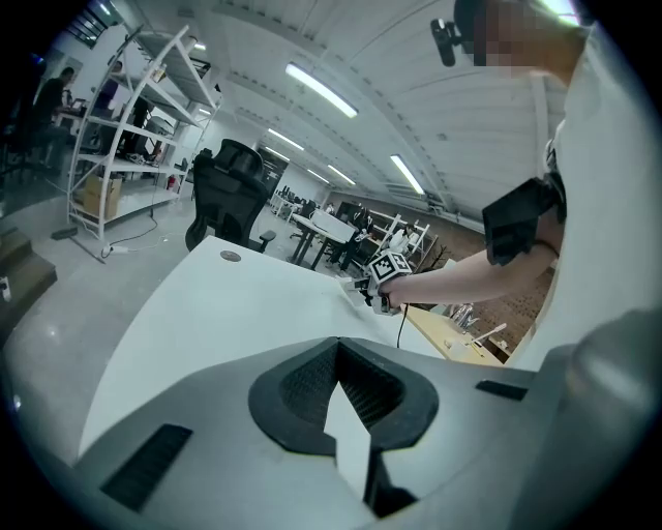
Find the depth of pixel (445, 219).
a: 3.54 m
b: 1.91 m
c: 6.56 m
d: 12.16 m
a

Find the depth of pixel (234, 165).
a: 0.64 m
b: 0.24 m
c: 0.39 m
a

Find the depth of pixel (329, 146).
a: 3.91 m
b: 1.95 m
a

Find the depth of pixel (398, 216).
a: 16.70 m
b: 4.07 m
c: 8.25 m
b

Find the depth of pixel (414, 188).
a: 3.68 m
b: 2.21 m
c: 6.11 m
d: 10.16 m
a

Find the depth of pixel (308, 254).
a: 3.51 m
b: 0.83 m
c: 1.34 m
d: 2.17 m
a

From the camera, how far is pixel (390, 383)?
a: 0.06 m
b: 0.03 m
a

